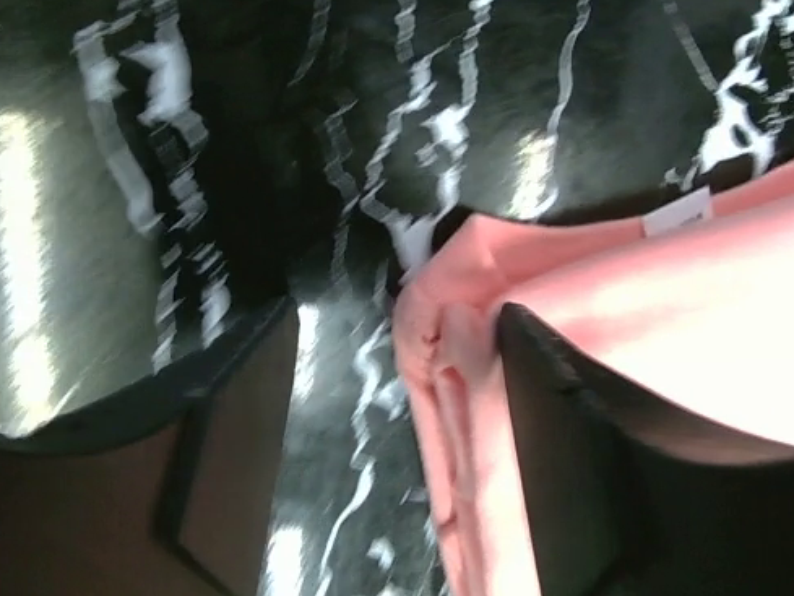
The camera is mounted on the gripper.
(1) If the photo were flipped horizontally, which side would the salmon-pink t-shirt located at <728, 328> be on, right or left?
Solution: left
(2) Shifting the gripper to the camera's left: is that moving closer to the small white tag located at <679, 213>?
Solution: no
